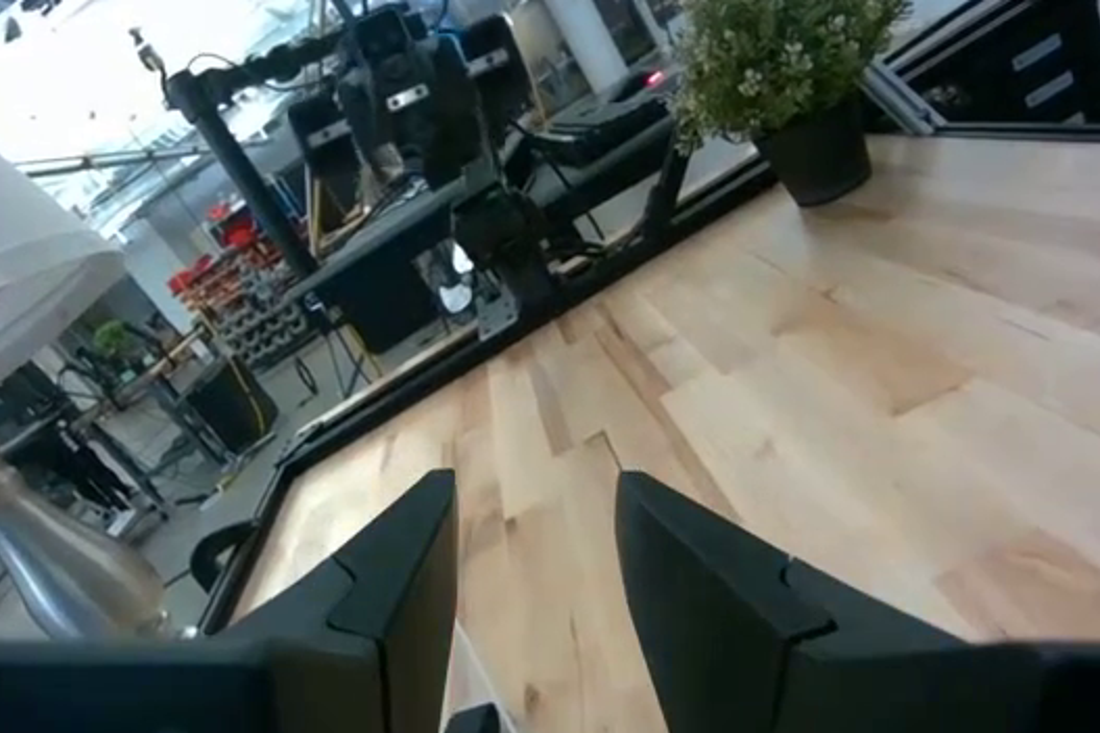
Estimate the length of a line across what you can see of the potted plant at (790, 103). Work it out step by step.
Real size ~ 14.5 cm
Opposite edges: (675, 103), (858, 103)
Size in the image = 858 - 675 = 183 px
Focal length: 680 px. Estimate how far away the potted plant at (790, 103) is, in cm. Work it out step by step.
Distance from the camera = focal length * real size / size in the image = 680 * 14.5 / 183 = 53.9 cm
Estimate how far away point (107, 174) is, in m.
4.41
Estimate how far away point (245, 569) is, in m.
0.64
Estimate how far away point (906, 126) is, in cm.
59.7
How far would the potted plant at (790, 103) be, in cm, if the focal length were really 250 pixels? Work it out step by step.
Distance from the camera = focal length * real size / size in the image = 250 * 14.5 / 183 = 19.8 cm
